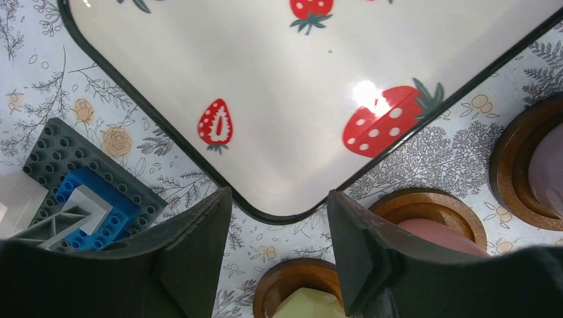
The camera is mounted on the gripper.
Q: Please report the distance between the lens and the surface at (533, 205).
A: 0.223 meters.
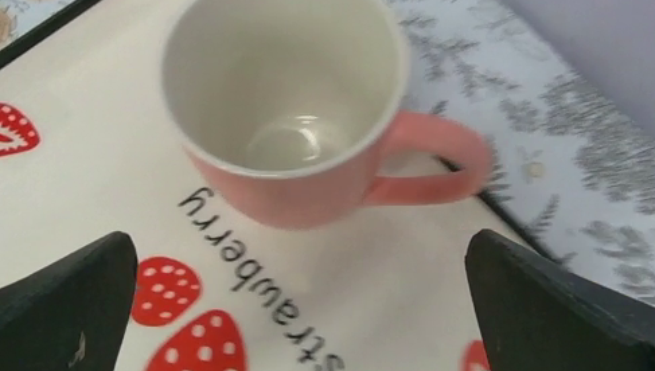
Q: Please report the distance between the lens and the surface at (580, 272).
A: 0.270 meters.
